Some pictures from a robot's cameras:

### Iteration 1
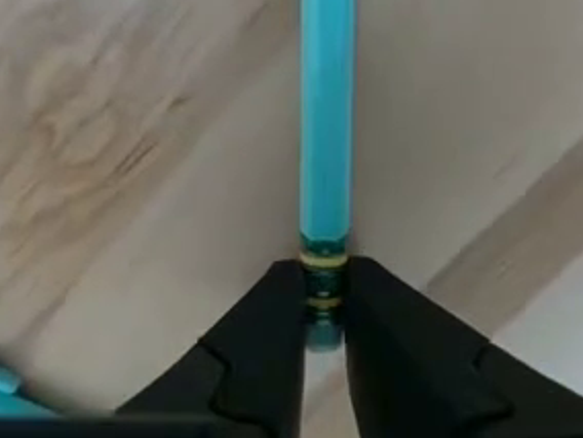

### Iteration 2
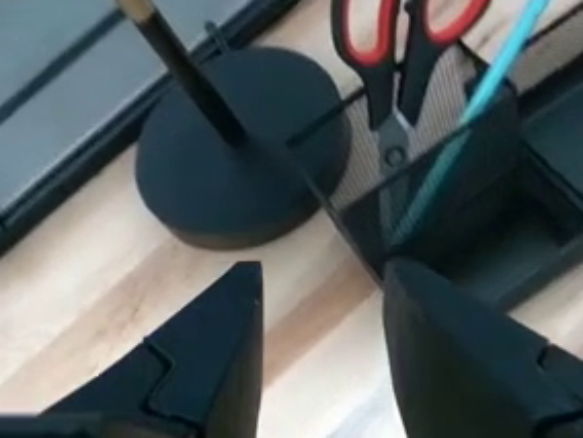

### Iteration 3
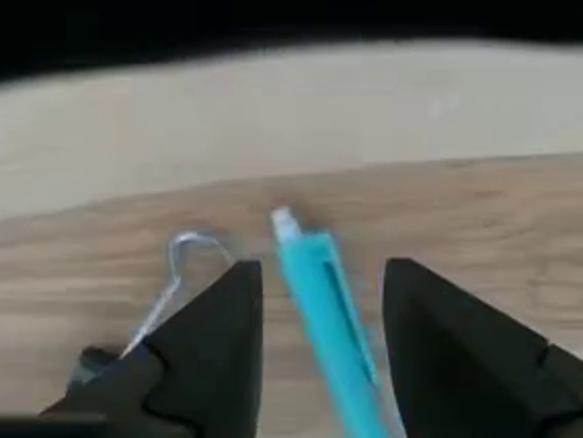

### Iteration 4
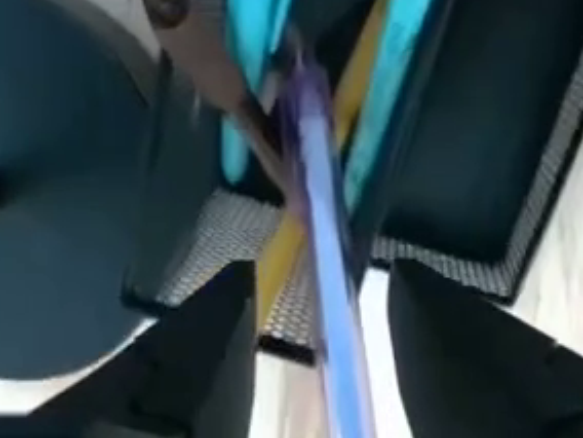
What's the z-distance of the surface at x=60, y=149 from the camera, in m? 0.225 metres
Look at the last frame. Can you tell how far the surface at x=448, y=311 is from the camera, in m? 0.086 metres
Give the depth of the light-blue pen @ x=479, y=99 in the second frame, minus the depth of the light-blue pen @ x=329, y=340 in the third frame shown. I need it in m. 0.158 metres
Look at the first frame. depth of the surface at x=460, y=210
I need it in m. 0.108 metres
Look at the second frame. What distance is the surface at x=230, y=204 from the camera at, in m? 0.425 metres
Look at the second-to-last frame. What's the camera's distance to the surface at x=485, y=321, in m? 0.082 metres
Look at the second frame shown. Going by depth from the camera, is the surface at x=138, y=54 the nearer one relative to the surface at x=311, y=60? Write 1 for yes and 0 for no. 0
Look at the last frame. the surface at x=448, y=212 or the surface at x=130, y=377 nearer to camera The surface at x=130, y=377
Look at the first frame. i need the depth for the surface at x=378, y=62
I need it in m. 0.101 metres
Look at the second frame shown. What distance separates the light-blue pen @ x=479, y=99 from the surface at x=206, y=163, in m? 0.195 metres
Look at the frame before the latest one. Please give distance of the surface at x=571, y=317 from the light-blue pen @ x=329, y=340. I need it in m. 0.058 metres
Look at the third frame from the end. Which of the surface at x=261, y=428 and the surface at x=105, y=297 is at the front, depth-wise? The surface at x=261, y=428
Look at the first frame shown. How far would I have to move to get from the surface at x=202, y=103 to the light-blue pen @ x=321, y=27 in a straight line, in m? 0.022 metres
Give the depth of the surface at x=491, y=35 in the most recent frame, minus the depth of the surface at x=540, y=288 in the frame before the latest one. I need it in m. 0.047 metres
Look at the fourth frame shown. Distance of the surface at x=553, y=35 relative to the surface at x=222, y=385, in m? 0.176 metres
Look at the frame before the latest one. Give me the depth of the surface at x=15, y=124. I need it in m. 0.157 metres
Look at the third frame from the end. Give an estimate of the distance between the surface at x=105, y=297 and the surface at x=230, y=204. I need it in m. 0.112 metres
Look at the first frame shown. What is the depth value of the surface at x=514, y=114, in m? 0.103 metres
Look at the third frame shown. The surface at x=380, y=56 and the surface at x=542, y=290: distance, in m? 0.068 metres
